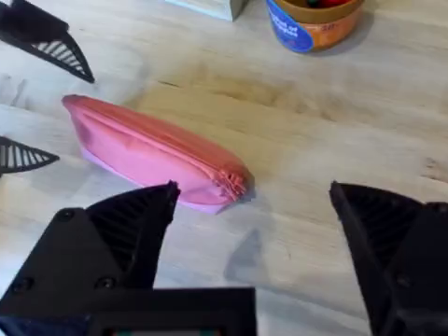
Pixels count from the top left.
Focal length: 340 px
**Check the length of the pink bag. Answer in m.**
0.212

**Confirm or deny: the pink bag is wider than 0.1 m. Write 1 for yes and 0 for no.**
0

